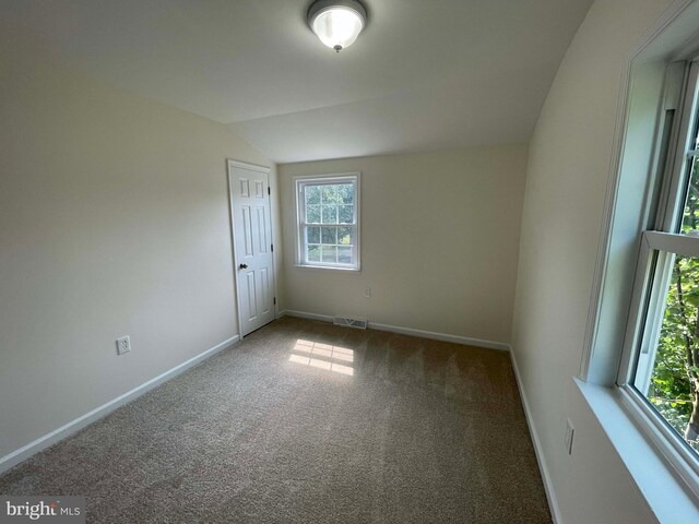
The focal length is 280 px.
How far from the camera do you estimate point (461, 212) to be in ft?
9.81

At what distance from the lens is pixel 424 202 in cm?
312

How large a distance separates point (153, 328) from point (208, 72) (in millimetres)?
2069

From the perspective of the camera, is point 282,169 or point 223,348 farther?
point 282,169

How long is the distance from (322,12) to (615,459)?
6.97 ft

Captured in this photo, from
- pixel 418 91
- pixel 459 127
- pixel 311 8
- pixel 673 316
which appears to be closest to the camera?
pixel 673 316

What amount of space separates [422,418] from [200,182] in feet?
9.36

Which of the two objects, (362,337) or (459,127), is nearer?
(459,127)

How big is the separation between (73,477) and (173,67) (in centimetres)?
258

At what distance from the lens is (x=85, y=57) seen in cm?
171

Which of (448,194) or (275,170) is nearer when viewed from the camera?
(448,194)

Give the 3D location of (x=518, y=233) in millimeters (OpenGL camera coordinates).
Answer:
(1725, 296, -2818)

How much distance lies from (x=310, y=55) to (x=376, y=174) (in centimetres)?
166

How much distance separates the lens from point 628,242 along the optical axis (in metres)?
0.98

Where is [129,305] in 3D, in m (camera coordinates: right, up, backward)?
(-1.75, -0.34, -2.19)

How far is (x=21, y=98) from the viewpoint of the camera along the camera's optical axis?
5.18ft

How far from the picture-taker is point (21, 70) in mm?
1566

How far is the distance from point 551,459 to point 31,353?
3068 mm

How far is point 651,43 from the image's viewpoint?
829mm

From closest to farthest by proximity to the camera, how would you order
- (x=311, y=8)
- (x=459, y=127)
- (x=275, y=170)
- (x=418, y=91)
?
(x=311, y=8), (x=418, y=91), (x=459, y=127), (x=275, y=170)

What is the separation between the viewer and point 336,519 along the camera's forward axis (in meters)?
1.35

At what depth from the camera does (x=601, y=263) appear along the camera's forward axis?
1.05 metres

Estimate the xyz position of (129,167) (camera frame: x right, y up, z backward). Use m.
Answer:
(-1.70, 0.73, -2.13)
